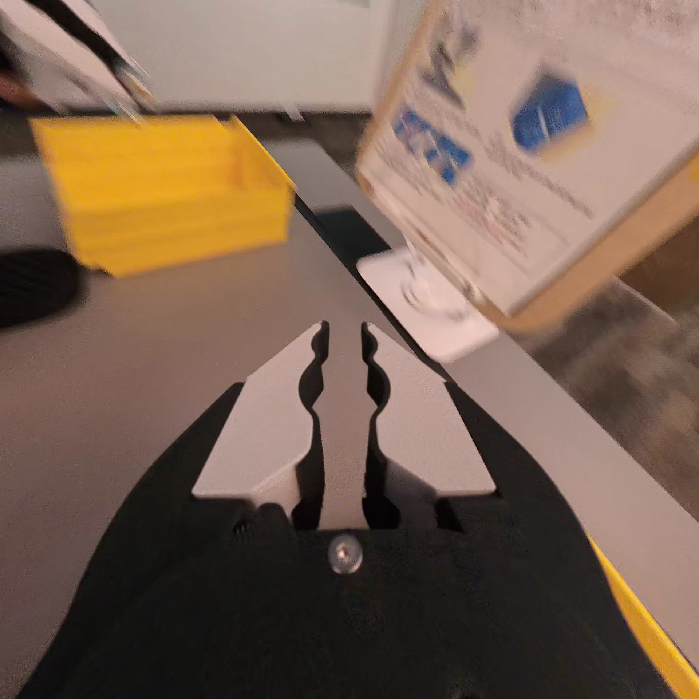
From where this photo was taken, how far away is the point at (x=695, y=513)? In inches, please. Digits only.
45.5
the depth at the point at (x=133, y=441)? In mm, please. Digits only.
302
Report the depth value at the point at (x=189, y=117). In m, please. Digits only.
2.312
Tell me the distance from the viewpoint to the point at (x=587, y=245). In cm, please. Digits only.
25.8
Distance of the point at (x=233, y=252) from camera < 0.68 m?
yes
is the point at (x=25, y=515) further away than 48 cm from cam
no
